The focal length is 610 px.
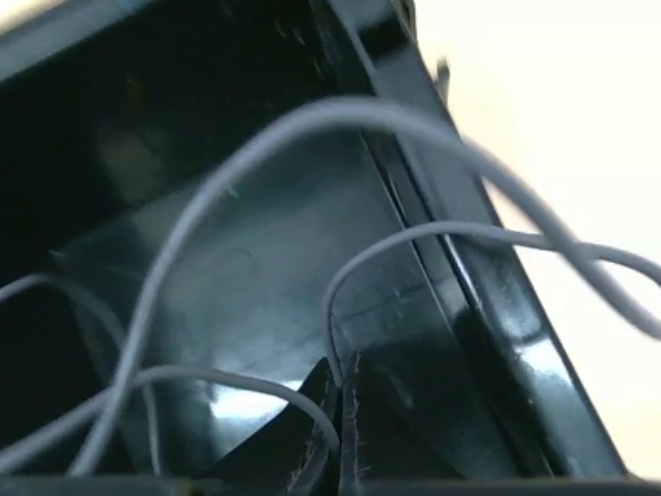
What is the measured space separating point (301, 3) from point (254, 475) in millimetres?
88

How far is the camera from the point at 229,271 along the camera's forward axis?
0.575 feet

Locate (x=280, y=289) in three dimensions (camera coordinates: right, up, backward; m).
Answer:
(-0.014, -0.012, -0.172)

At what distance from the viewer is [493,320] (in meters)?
0.09

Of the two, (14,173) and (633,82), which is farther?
(633,82)

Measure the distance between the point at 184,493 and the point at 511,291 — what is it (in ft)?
0.22

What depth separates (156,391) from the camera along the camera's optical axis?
17.7 centimetres

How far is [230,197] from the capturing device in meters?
0.18

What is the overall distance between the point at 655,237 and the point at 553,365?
0.310ft

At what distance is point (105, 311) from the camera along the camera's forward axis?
179mm

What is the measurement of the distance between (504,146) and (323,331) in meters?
0.07

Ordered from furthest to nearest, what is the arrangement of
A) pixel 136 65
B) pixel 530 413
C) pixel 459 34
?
pixel 459 34 → pixel 136 65 → pixel 530 413

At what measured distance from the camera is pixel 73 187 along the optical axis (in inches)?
6.04

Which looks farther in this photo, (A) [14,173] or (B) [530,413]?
(A) [14,173]

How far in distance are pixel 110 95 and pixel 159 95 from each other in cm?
1.1

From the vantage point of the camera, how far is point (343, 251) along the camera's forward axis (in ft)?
0.56

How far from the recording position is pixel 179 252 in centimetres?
17.8

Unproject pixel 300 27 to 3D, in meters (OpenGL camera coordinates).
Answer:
(-0.006, 0.045, -0.128)

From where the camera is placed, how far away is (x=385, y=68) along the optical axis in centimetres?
9.8

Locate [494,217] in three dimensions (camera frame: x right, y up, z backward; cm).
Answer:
(2.5, 0.5, -9.1)

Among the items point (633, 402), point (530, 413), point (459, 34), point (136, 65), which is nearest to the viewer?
point (530, 413)

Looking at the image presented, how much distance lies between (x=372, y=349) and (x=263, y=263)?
0.129 feet
